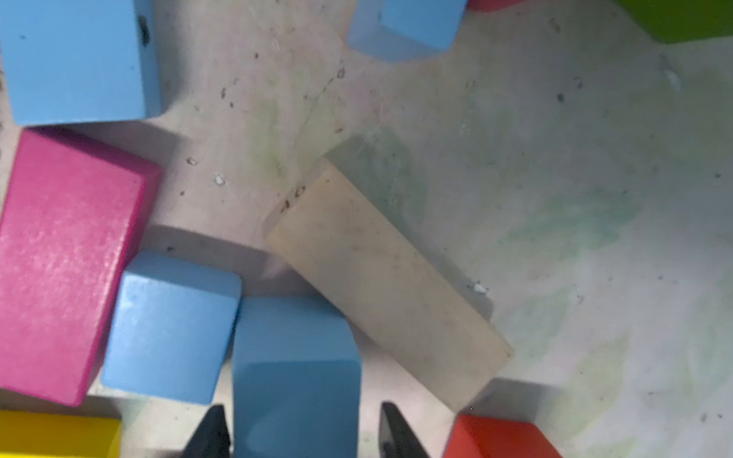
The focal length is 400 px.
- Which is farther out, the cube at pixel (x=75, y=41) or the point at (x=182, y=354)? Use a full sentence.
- Ranking the cube at pixel (x=75, y=41) and the point at (x=182, y=354) by depth, the farther comes out as the point at (x=182, y=354).
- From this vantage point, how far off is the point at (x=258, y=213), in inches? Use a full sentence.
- The camera sees the point at (x=258, y=213) at a depth of 4.2 inches.
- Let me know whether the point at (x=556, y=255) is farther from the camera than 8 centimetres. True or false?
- true
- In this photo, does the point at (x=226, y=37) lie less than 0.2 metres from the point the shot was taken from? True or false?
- true
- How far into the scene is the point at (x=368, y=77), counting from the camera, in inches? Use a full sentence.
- From the lens, the point at (x=368, y=77) is about 4.1 inches away.
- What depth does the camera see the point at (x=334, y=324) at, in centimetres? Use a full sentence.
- The camera sees the point at (x=334, y=324) at a depth of 10.5 centimetres.
